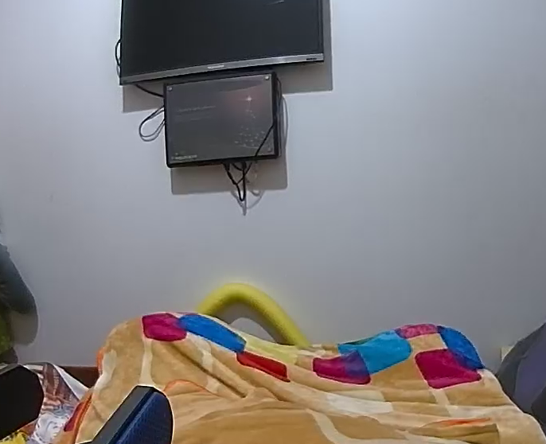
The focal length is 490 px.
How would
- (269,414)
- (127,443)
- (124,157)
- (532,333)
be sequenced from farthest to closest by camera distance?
(124,157) → (532,333) → (269,414) → (127,443)

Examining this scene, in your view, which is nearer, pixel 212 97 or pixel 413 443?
pixel 413 443

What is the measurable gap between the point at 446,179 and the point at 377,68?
17.54 inches

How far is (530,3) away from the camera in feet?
4.801

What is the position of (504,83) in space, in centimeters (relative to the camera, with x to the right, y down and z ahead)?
(77.2, -49.4, 151.1)

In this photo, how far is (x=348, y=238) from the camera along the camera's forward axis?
1.648 m

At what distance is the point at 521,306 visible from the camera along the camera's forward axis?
1586mm

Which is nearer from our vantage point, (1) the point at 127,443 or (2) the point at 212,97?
(1) the point at 127,443

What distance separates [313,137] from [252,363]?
0.916 meters

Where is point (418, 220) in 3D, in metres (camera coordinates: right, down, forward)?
(0.486, -0.009, 1.607)

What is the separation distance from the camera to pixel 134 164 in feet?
5.671

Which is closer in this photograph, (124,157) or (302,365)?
(302,365)

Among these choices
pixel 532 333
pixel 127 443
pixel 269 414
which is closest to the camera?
pixel 127 443

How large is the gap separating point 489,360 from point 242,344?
1.076 m

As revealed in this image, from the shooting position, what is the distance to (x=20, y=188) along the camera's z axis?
1.807m

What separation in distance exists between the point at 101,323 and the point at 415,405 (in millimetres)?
1383

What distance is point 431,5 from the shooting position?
1.521 meters

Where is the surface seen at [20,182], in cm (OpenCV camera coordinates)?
(-103.3, -17.0, 180.4)

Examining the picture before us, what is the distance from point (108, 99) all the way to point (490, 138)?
1.367 m

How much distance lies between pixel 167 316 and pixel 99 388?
0.211 meters

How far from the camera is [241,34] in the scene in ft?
5.095

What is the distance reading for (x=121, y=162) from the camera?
1734 mm

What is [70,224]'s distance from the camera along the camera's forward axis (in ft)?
5.871
